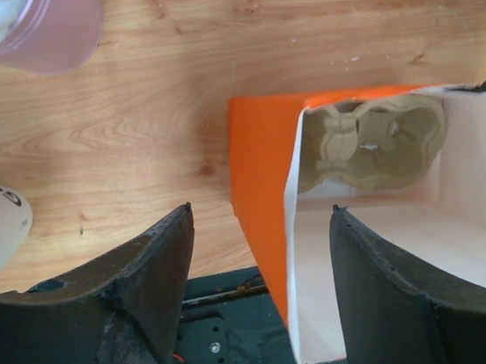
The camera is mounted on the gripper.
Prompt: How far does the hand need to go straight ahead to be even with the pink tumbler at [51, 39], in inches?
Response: 5.9 inches.

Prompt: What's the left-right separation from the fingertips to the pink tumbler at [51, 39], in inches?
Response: Left: 5.7 inches.

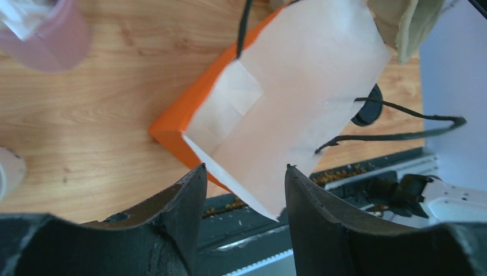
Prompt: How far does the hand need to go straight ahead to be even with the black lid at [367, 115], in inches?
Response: 9.7 inches.

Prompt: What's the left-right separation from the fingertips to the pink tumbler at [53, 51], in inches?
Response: Left: 8.5 inches.

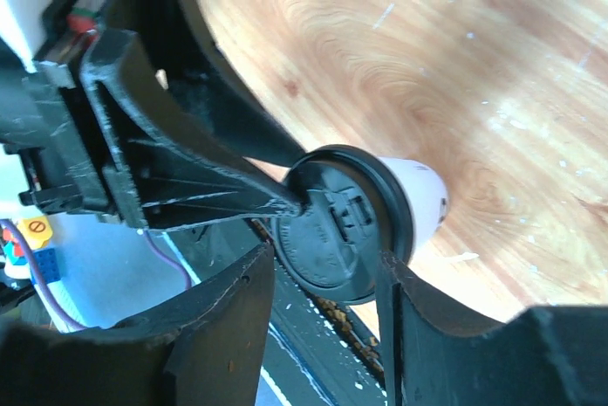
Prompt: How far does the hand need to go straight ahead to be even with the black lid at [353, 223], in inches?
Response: 1.4 inches.

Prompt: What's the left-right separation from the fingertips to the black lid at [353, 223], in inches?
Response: Right: 0.5 inches.

